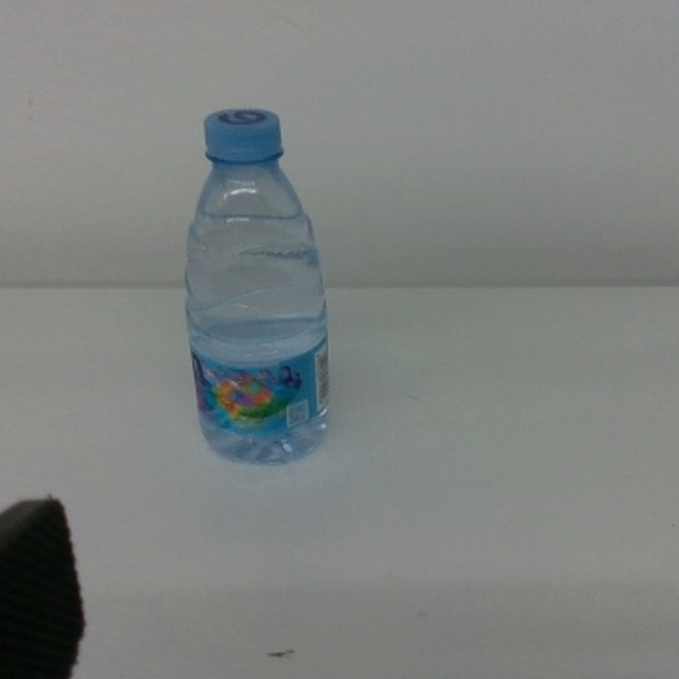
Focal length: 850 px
Question: For alignment with the bottle, what lateral step should the arm take?
Answer: 2.3 in left.

Question: how much further does the gripper need to advance to be level with the bottle
Answer: 9.8 in.

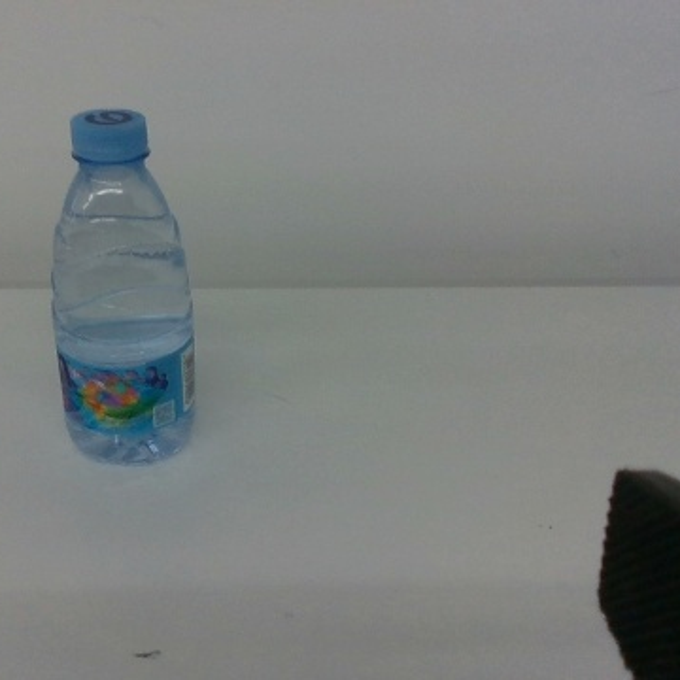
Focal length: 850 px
Question: For alignment with the bottle, what lateral step should the arm take?
Answer: 2.3 in left.

Question: how much further does the gripper need to advance to be level with the bottle
Answer: 9.8 in.

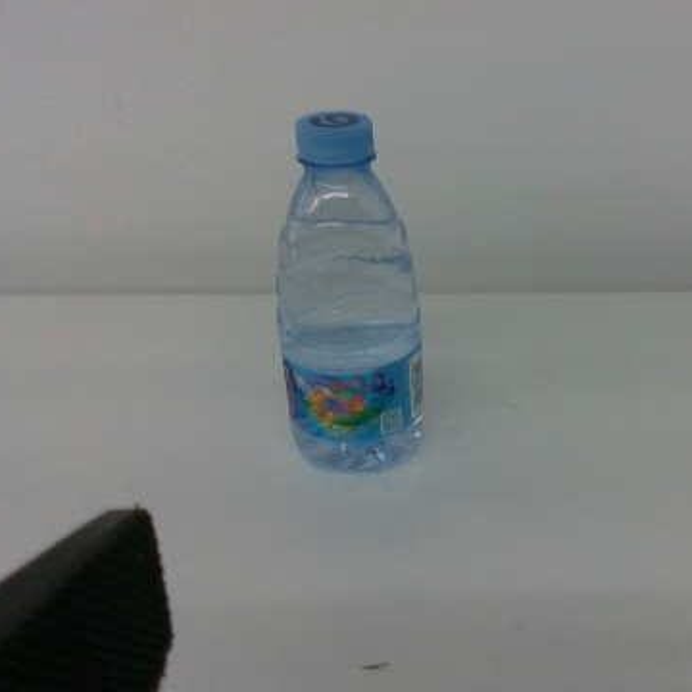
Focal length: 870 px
Question: For alignment with the bottle, what lateral step should the arm take?
Answer: 2.2 in left.

Question: how much further does the gripper need to advance to be level with the bottle
Answer: 9.8 in.

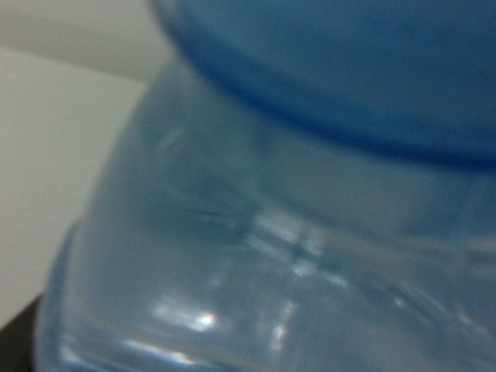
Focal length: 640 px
Question: For alignment with the bottle, what lateral step should the arm take?
Answer: 1.1 in right.

Question: how much further does the gripper need to advance to be level with the bottle
Answer: 3.7 in.

